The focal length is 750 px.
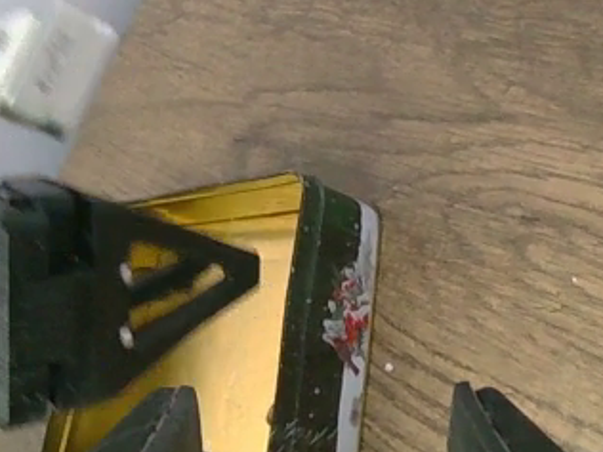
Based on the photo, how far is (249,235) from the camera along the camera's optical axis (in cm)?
41.4

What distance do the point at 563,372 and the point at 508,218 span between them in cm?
6.8

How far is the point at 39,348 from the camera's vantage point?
0.222 m

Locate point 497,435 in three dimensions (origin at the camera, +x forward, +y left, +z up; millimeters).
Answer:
(77, -20, -21)

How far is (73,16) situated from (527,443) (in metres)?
0.202

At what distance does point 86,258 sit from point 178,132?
283 millimetres

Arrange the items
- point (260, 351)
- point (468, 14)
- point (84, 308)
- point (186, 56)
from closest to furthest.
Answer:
1. point (84, 308)
2. point (468, 14)
3. point (260, 351)
4. point (186, 56)

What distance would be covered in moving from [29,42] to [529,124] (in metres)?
0.206

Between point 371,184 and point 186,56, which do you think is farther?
point 186,56

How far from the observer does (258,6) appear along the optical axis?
0.486m

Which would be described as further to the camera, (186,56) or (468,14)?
(186,56)

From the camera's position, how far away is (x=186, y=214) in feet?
1.315

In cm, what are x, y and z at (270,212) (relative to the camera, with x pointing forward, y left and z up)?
(37.9, 1.6, 0.7)

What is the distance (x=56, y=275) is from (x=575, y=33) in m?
0.235

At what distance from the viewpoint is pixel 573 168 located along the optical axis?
0.300 m

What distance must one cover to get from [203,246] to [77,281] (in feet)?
0.175

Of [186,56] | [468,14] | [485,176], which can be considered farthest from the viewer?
[186,56]

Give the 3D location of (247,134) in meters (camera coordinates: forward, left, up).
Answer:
(0.454, 0.033, 0.057)

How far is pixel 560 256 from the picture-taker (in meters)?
0.294

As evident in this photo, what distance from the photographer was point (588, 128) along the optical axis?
0.300 meters

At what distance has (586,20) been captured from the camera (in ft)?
1.031

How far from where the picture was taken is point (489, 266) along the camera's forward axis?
1.032 ft

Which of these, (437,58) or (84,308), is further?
(437,58)
